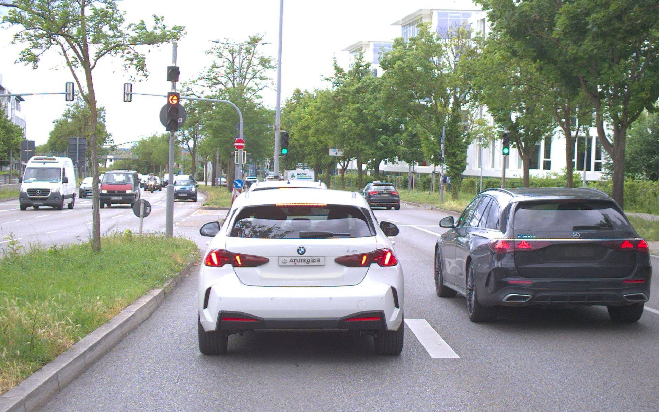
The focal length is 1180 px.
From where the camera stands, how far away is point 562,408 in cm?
826

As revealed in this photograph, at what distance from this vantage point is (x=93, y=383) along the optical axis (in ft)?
29.4

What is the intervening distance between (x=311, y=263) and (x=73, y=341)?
2077mm

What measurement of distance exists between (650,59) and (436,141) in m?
41.7

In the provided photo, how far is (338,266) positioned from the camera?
981cm

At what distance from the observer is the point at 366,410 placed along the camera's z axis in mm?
7967

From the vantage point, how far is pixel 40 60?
782 inches

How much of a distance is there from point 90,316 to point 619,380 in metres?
5.04

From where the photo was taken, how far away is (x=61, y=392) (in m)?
8.25

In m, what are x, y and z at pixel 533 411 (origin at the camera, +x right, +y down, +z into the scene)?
(1.40, 1.42, 8.00)

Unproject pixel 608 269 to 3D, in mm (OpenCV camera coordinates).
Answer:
(2704, 643, 11325)

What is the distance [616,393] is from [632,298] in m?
2.60

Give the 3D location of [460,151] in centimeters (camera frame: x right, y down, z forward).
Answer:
(773, -288, 6837)

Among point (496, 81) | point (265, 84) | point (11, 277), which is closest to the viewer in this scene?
point (11, 277)

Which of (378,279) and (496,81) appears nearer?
(378,279)

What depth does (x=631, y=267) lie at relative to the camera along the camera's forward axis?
11.2m

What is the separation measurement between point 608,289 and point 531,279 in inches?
29.3

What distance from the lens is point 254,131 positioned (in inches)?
2659

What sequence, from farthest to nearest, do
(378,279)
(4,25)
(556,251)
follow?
(4,25), (556,251), (378,279)

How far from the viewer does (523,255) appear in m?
11.5

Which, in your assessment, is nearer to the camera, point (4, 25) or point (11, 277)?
point (11, 277)

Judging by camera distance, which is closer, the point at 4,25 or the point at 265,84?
the point at 4,25

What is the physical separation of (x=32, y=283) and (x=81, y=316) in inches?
142
